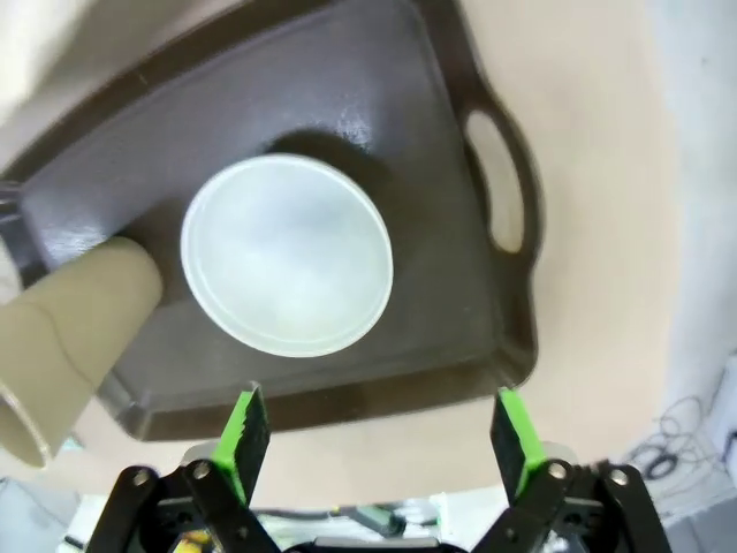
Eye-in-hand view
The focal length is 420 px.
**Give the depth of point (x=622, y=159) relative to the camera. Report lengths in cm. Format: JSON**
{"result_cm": 22}

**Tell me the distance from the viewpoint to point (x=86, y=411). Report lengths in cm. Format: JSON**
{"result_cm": 39}

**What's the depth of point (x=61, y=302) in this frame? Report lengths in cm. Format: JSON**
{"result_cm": 19}

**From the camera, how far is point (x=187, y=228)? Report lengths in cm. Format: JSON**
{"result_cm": 20}

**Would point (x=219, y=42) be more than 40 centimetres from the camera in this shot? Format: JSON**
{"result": false}

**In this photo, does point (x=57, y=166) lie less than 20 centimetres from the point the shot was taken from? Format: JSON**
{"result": false}

